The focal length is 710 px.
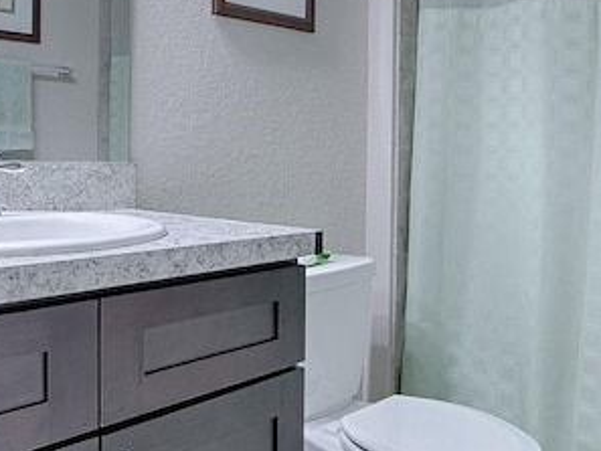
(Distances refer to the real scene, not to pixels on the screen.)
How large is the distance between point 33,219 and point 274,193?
2.40ft

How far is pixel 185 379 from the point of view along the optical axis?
3.23ft

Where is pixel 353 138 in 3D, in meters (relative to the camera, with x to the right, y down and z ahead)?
(0.16, -0.27, 2.12)

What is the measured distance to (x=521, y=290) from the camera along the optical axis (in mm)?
1977

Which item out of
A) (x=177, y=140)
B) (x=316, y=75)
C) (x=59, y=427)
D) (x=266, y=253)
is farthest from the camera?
(x=316, y=75)

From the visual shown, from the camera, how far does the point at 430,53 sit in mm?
2074

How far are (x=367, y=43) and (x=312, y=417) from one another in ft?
3.63

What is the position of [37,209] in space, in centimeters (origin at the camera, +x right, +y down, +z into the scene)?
(-50, -4, 142)

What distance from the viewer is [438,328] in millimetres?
2158

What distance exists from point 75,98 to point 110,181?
18 cm

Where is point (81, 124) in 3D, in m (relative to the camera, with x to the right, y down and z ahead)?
(-0.44, -0.21, 1.47)

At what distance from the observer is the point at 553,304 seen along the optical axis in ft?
6.27

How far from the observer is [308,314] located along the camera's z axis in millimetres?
1614

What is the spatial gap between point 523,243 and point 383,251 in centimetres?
43

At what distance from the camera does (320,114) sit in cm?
199

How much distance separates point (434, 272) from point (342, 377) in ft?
1.82

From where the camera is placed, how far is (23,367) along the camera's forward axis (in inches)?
32.7

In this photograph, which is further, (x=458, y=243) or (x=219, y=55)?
(x=458, y=243)

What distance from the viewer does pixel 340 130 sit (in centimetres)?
207

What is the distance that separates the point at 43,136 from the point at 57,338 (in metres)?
0.68

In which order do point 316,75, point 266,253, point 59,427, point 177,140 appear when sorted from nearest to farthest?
point 59,427 < point 266,253 < point 177,140 < point 316,75

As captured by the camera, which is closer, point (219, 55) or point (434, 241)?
point (219, 55)

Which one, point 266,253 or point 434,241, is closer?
point 266,253
